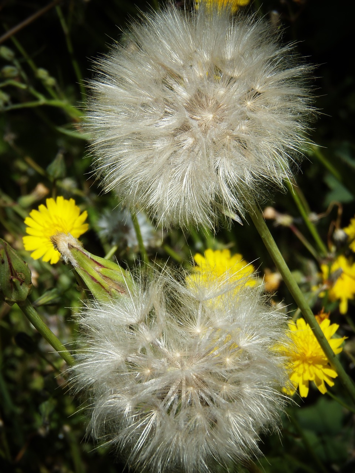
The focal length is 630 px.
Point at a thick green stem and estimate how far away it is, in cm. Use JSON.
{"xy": [45, 331], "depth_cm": 12.9}
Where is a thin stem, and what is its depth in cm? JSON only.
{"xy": [71, 52], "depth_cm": 18.5}
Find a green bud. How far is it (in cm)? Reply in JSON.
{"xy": [93, 269], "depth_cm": 13.1}
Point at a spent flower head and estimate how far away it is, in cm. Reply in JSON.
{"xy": [197, 115], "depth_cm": 13.1}
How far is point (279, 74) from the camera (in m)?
0.133
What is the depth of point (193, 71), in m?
0.133
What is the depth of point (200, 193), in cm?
12.7
